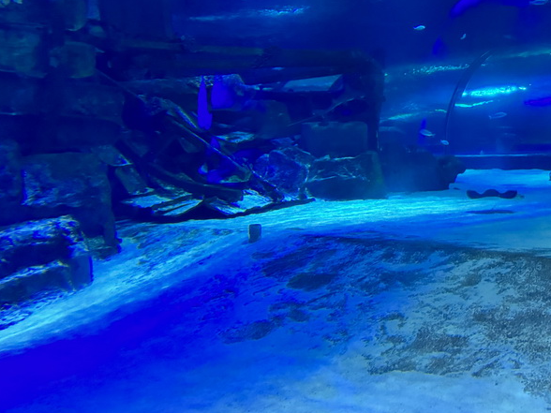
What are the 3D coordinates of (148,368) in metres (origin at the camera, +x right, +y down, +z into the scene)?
(-1.02, 1.28, 4.25)

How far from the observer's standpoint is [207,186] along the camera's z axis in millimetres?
9766

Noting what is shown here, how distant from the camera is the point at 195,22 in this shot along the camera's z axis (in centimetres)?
1988

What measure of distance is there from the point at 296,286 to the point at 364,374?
1539 millimetres

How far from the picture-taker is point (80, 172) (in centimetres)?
781

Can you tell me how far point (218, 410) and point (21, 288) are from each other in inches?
146

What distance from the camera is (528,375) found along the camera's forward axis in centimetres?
344

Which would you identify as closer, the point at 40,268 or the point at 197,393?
the point at 197,393

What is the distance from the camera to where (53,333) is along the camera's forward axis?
515 cm

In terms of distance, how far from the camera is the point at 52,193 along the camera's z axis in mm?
7401

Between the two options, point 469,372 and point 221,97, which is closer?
point 469,372

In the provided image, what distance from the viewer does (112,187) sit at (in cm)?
923

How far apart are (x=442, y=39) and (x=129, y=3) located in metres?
14.2

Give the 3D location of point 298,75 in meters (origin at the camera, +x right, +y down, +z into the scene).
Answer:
(0.64, -3.78, 14.72)

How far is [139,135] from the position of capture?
1000cm

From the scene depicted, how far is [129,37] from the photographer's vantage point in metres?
9.48

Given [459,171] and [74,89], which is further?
[459,171]

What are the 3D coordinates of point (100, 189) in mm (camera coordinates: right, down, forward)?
(-2720, -271, 7941)

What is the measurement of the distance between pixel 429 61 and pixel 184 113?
20.5m

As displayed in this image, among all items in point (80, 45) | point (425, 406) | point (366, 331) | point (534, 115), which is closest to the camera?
point (425, 406)

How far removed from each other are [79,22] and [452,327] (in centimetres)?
670

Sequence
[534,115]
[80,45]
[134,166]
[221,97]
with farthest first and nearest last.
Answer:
[534,115] → [221,97] → [134,166] → [80,45]

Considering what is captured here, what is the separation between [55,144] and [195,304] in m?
4.17
